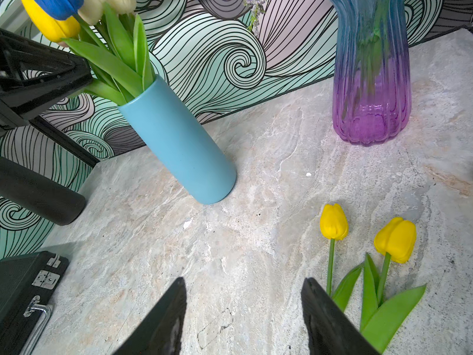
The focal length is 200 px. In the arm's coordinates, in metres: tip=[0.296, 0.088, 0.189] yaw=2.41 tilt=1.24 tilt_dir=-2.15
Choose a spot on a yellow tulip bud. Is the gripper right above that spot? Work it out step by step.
Yellow tulip bud: pixel (394, 240)
Going straight down, the gripper lands at: (312, 336)
Error right in the image ≈ 0.110 m
Error up in the image ≈ 0.072 m
Image right, in the arm's axes = (cos(yaw), sin(yaw)) = (cos(2.41), sin(2.41)) = (-0.744, 0.668)
Image up, in the arm's axes = (-sin(yaw), cos(yaw)) = (-0.668, -0.744)
Move = error right * image right + error up * image up = 0.110 * (-0.744, 0.668) + 0.072 * (-0.668, -0.744) = (-0.130, 0.020) m
Goal = tip + move = (0.296, 0.088) + (-0.130, 0.020) = (0.166, 0.108) m
Distance to move = sqrt((-0.130)^2 + 0.020^2) = 0.132 m
Lined up (within 0.02 m)? 0.132 >= 0.02, so no
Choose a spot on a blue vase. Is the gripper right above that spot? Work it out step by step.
Blue vase: pixel (166, 124)
Going straight down, the gripper lands at: (312, 336)
Error right in the image ≈ -0.123 m
Error up in the image ≈ 0.213 m
Image right, in the arm's axes = (cos(yaw), sin(yaw)) = (cos(2.41), sin(2.41)) = (-0.744, 0.668)
Image up, in the arm's axes = (-sin(yaw), cos(yaw)) = (-0.668, -0.744)
Move = error right * image right + error up * image up = -0.123 * (-0.744, 0.668) + 0.213 * (-0.668, -0.744) = (-0.051, -0.241) m
Goal = tip + move = (0.296, 0.088) + (-0.051, -0.241) = (0.245, -0.153) m
Distance to move = sqrt((-0.051)^2 + (-0.241)^2) = 0.246 m
Lined up (within 0.02 m)? 0.246 >= 0.02, so no
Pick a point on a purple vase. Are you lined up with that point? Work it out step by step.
Purple vase: pixel (373, 89)
Going straight down, the gripper lands at: (312, 336)
Error right in the image ≈ 0.150 m
Error up in the image ≈ 0.230 m
Image right, in the arm's axes = (cos(yaw), sin(yaw)) = (cos(2.41), sin(2.41)) = (-0.744, 0.668)
Image up, in the arm's axes = (-sin(yaw), cos(yaw)) = (-0.668, -0.744)
Move = error right * image right + error up * image up = 0.150 * (-0.744, 0.668) + 0.230 * (-0.668, -0.744) = (-0.265, -0.071) m
Goal = tip + move = (0.296, 0.088) + (-0.265, -0.071) = (0.031, 0.017) m
Distance to move = sqrt((-0.265)^2 + (-0.071)^2) = 0.274 m
Lined up (within 0.02 m)? 0.274 >= 0.02, so no
